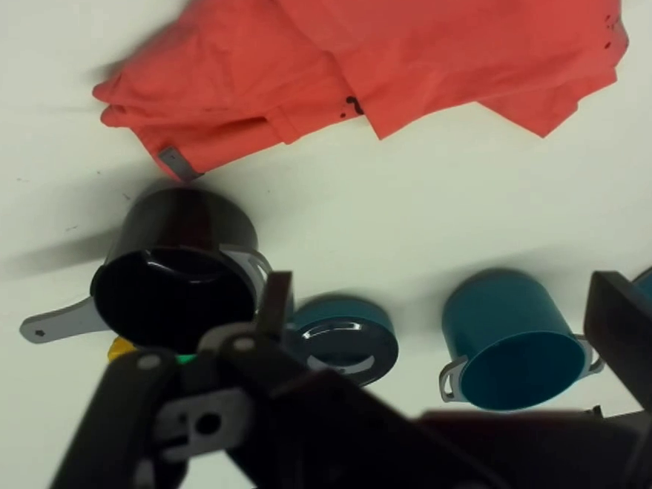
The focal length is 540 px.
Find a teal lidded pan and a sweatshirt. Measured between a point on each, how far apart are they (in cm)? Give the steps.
Teal lidded pan: at (343, 337), depth ≈ 50.4 cm
Sweatshirt: at (418, 35), depth ≈ 33.9 cm
Gap across the image ≈ 22.7 cm
Depth gap = 50.4 - 33.9 = 16.5 cm
Straight-line distance = sqrt(gap across the image^2 + depth gap^2) = sqrt(22.7^2 + 16.5^2) = 28.1 cm
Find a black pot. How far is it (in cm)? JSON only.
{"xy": [181, 273], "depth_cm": 46.6}
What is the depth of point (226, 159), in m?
0.40
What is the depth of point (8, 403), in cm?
57.2
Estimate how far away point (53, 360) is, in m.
0.54
